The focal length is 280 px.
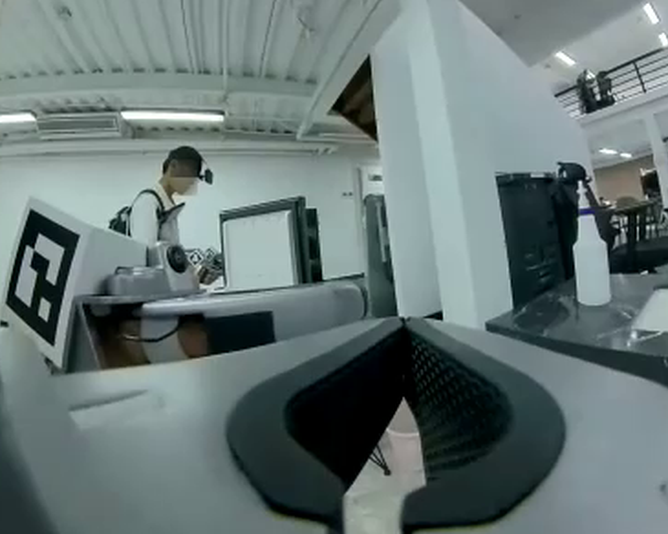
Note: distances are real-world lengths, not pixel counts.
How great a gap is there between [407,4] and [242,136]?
3371 mm

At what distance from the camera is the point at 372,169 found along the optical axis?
422.9 centimetres

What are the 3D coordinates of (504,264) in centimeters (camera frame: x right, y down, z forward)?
(67.4, 1.7, 98.3)

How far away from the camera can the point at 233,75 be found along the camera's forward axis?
2.434 m

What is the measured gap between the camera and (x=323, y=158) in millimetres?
4167

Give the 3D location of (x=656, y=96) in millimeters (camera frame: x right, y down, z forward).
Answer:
(5156, -2517, 1914)

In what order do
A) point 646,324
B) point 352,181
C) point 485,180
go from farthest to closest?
point 352,181 > point 485,180 > point 646,324

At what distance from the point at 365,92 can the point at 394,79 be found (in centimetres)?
94.1

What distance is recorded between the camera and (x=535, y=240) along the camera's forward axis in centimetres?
121.9

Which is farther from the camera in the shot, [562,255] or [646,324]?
[562,255]

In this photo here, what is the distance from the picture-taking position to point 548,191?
4.024ft

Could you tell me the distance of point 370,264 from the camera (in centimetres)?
208.2

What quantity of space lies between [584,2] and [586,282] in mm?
6843

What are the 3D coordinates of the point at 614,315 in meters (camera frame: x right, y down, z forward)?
(0.502, 0.129, 0.360)

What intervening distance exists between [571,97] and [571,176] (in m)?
5.385

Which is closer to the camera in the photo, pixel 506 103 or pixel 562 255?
pixel 562 255

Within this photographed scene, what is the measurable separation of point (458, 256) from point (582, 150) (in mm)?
3751

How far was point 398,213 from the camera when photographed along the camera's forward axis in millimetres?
1812

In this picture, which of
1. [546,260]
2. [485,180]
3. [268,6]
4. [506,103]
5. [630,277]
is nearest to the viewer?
[630,277]

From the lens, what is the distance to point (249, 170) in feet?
12.924

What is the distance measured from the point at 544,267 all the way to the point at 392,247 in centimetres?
97.1

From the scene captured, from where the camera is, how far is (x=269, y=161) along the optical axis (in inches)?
157.39

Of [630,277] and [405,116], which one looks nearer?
[630,277]
